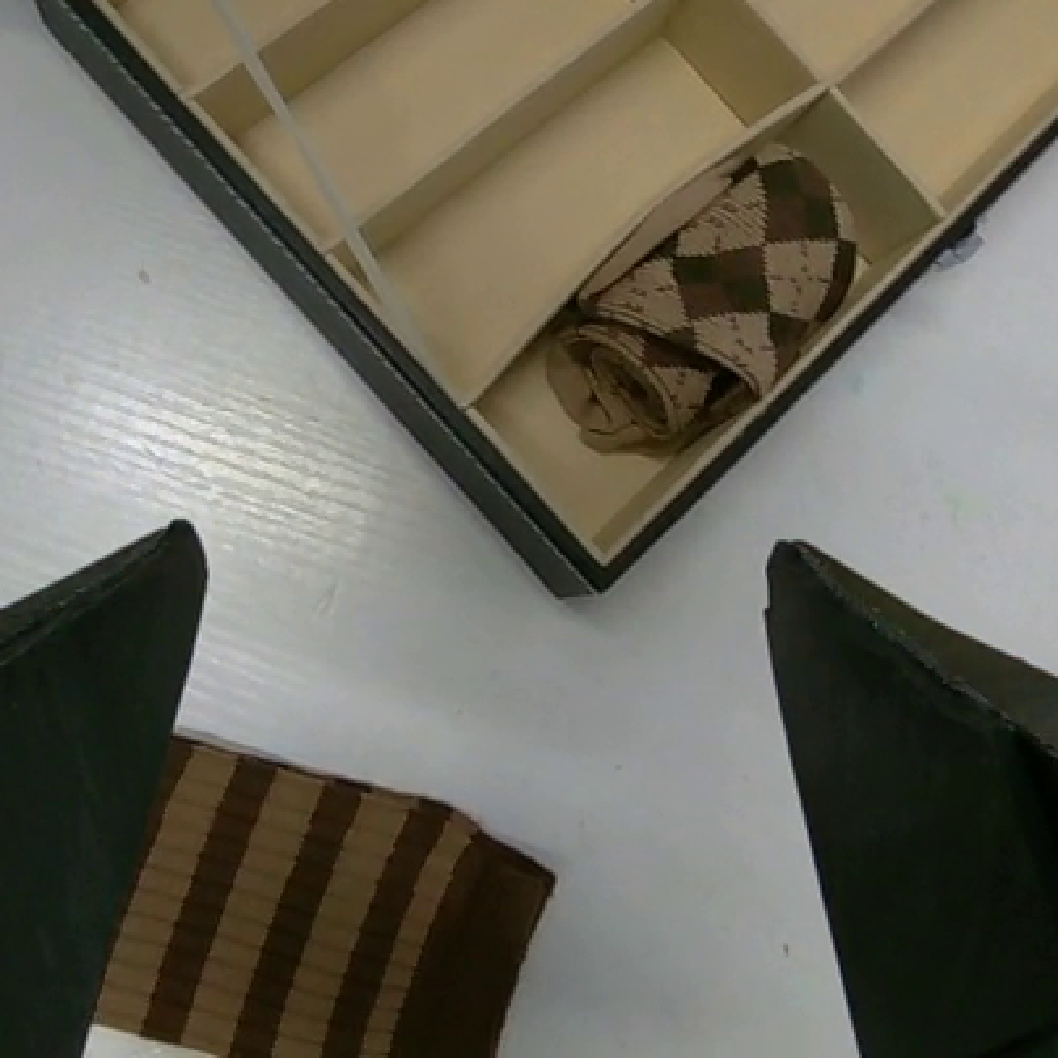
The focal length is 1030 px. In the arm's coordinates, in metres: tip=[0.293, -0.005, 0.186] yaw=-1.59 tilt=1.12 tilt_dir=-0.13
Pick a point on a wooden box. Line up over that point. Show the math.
Wooden box: pixel (522, 11)
Spot straight below the gripper: (370, 616)
Offset right in the picture ≈ 0.040 m
Offset up in the picture ≈ 0.209 m
Picture right, in the arm's axes = (cos(yaw), sin(yaw)) = (cos(-1.59), sin(-1.59)) = (-0.019, -1.000)
Picture up, in the arm's axes = (-sin(yaw), cos(yaw)) = (1.000, -0.019)
Move = offset right × picture right + offset up × picture up = 0.040 × (-0.019, -1.000) + 0.209 × (1.000, -0.019) = (0.208, -0.044) m
Target = tip + move = (0.293, -0.005) + (0.208, -0.044) = (0.501, -0.049) m
Length of the move = √(0.208² + (-0.044)²) = 0.213 m
Lined up before moving (within 0.02 m)? 0.213 ≥ 0.02, so no
